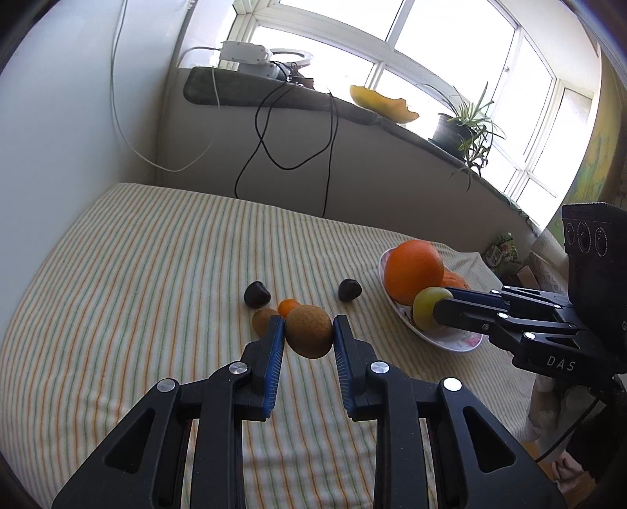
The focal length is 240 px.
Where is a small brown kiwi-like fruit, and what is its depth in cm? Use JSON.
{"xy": [308, 324], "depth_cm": 11.0}
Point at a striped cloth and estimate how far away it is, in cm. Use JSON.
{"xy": [133, 301], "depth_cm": 17.2}
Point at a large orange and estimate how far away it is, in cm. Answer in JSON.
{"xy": [414, 267], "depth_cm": 21.4}
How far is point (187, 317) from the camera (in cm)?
18.3
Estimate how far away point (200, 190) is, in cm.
50.7
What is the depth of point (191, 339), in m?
0.17
